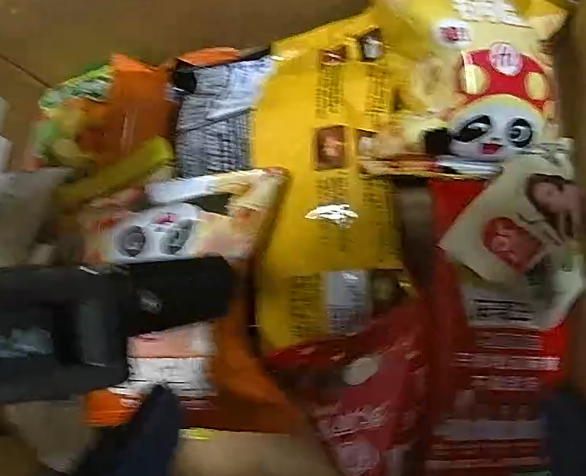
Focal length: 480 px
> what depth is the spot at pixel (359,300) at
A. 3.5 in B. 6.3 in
B.
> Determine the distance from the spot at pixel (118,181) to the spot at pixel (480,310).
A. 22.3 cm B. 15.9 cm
B.
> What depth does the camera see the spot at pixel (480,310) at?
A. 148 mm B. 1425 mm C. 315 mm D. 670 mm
A.
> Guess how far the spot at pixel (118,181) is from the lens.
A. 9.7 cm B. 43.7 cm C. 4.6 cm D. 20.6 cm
D.
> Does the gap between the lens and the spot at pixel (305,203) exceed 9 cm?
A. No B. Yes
B.
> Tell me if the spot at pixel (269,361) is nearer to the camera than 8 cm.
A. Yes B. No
B.
